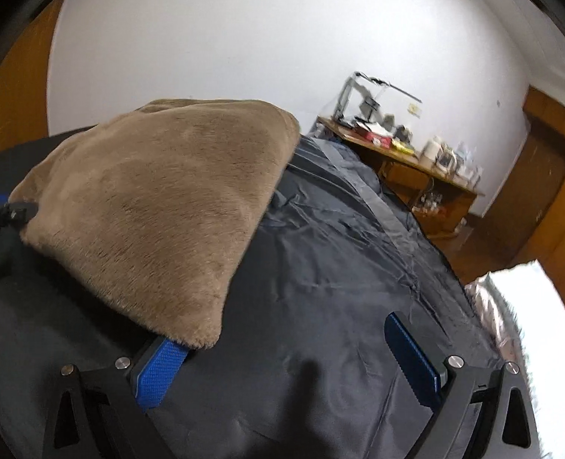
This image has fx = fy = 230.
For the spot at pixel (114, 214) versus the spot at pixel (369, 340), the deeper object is the spot at pixel (369, 340).
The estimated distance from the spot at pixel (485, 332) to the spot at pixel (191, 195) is 33 cm.
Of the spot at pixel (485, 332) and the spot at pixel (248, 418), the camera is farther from the spot at pixel (485, 332).
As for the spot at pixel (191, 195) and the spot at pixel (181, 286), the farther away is the spot at pixel (191, 195).
